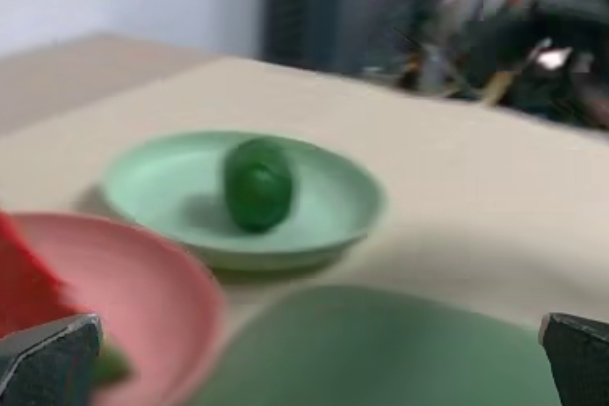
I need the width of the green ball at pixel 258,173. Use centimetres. ~4.6 centimetres
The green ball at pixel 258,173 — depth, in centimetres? ~40.7 centimetres
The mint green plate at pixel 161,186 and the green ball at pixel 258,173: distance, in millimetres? ~90 millimetres
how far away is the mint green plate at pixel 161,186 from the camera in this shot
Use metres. ~0.463 metres
